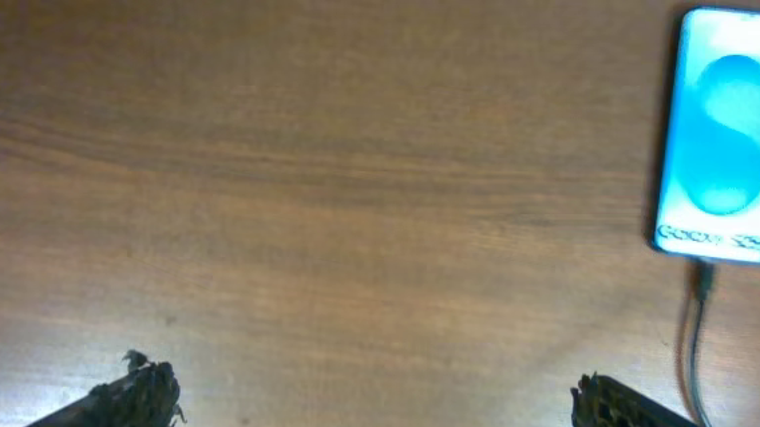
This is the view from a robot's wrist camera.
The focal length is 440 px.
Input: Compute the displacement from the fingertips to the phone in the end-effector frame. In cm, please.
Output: right by 23.0; up by 6.3; forward by 23.4
